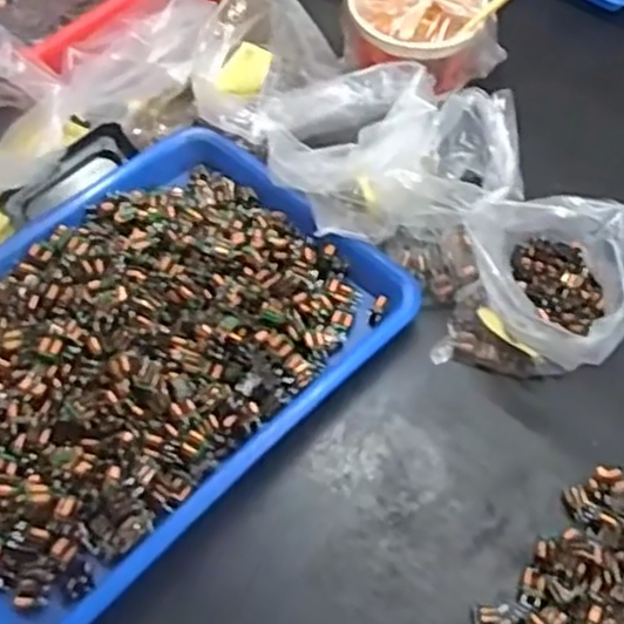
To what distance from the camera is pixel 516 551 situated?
19.66 inches

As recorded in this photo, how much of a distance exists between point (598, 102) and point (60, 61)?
1.515ft

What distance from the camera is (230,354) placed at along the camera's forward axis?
540 millimetres

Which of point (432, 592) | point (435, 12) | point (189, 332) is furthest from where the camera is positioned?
point (435, 12)

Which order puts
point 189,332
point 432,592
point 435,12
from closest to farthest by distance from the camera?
point 432,592
point 189,332
point 435,12

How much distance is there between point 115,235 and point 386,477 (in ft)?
0.855

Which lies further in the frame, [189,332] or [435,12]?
[435,12]

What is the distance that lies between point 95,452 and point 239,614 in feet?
0.417

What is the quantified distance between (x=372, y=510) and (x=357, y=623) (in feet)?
0.207

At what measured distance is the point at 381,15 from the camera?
65.2 centimetres

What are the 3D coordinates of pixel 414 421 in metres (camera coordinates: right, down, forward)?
(0.069, 0.071, 0.549)

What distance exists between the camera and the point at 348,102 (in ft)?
2.065

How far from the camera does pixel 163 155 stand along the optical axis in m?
0.653

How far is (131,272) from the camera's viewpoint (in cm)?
57.3

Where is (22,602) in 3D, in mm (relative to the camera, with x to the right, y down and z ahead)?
(-158, 159, 491)

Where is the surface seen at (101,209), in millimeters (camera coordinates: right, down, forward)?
(-152, -77, 614)

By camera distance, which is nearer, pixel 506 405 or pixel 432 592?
pixel 432 592

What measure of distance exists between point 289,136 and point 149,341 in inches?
7.10

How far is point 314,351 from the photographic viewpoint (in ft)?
1.835

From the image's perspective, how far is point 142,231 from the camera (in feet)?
1.992

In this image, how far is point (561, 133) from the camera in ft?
2.278

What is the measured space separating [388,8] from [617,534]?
0.431 metres
